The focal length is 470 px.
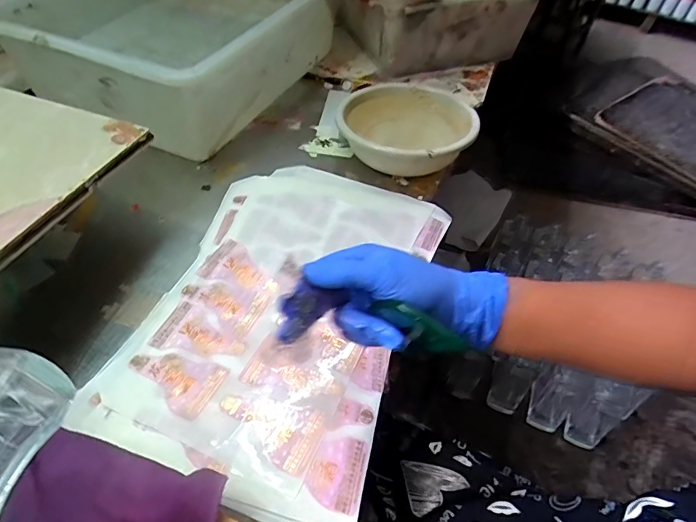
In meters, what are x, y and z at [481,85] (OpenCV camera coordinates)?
(0.233, -0.306, 0.812)

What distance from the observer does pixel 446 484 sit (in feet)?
1.57

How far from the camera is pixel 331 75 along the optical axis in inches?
32.74

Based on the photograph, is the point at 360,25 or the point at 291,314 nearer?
the point at 291,314

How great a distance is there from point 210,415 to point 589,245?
3.106 ft

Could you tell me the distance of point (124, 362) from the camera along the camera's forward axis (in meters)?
0.45

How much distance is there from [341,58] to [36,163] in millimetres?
599

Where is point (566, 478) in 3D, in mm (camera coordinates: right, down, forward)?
(408, 405, 867)

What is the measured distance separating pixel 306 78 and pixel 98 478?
2.363ft

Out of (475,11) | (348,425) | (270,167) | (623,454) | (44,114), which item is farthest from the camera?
(623,454)

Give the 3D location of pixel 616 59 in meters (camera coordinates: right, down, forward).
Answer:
(1.140, -0.858, 1.978)

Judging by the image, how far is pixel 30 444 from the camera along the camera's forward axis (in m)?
0.24

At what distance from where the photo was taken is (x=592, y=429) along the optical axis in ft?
2.96

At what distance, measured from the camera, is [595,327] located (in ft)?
1.17

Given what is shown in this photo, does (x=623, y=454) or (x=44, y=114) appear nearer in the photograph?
(x=44, y=114)

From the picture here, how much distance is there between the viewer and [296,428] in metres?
0.40

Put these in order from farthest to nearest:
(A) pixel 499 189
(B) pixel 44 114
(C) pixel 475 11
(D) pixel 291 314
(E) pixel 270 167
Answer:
(A) pixel 499 189, (C) pixel 475 11, (E) pixel 270 167, (B) pixel 44 114, (D) pixel 291 314

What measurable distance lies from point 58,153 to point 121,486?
0.31 meters

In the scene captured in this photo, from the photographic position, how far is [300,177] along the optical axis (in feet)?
2.08

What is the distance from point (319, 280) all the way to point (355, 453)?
6.38 inches

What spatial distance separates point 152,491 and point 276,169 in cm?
42.7

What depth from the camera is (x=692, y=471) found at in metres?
0.90
